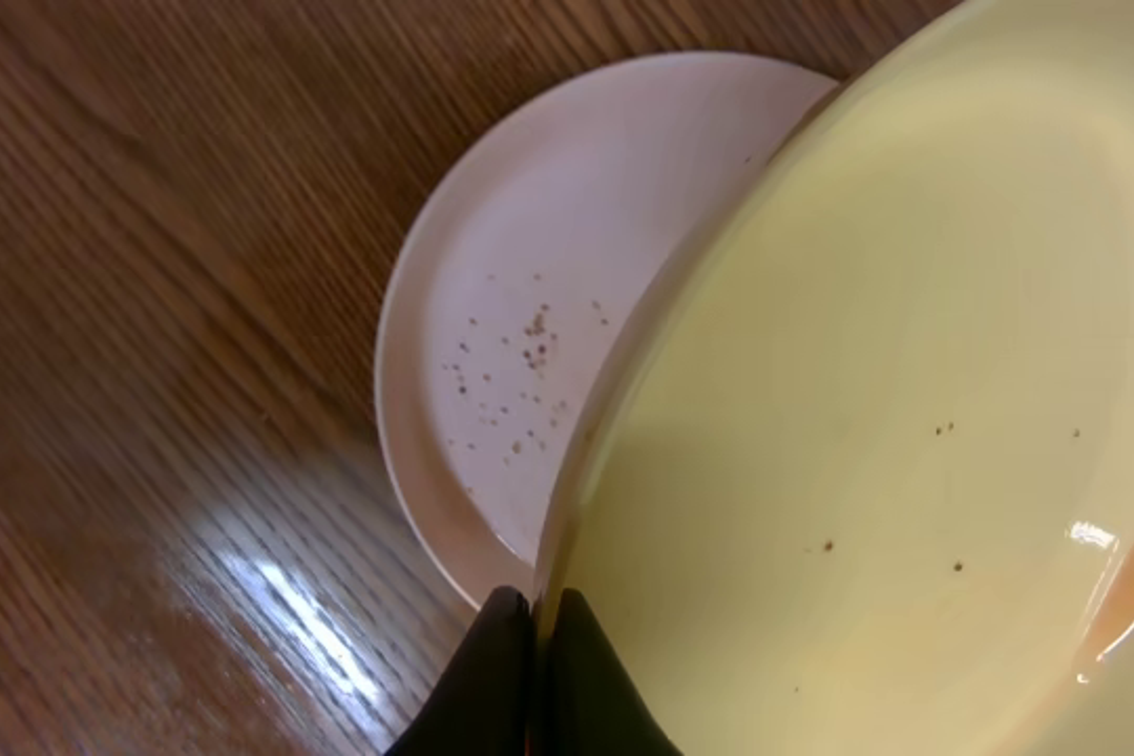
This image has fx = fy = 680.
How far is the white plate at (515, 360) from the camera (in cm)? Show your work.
Real size ≈ 16.7 cm
Opposite edges: (407, 520), (683, 54)
Apparent size = √((683 − 407)² + (520 − 54)²) = 542 px
Distance from the camera = focal length × real size ÷ apparent size = 680 × 16.7 ÷ 542 = 21.0 cm
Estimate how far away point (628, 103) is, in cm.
20.6
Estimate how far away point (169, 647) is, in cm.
24.0
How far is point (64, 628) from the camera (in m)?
0.241
